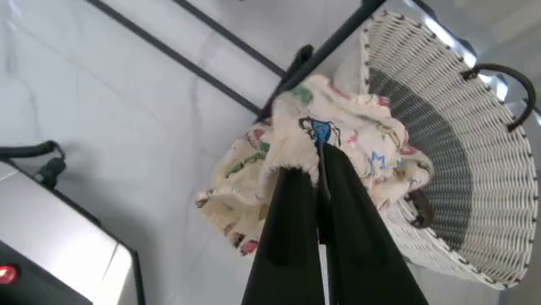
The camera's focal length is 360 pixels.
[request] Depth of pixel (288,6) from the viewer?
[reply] 110.4 centimetres
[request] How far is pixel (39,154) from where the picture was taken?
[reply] 76.2 centimetres
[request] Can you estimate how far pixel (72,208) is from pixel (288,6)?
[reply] 84.1 centimetres
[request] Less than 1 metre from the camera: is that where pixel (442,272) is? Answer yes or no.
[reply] Yes
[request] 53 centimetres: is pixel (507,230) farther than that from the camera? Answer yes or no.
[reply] Yes
